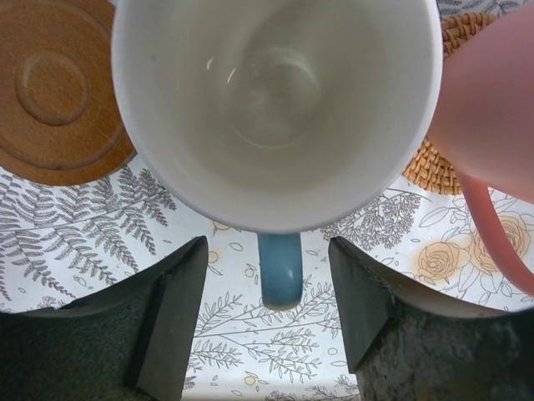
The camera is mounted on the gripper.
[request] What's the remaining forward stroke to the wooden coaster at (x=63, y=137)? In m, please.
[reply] Approx. 0.063 meters.
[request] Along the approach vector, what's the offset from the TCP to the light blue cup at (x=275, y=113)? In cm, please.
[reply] Approx. 6.8 centimeters.
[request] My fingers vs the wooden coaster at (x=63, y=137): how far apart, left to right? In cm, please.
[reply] Left 11.5 centimeters.
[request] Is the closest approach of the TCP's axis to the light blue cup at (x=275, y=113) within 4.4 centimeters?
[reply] Yes.
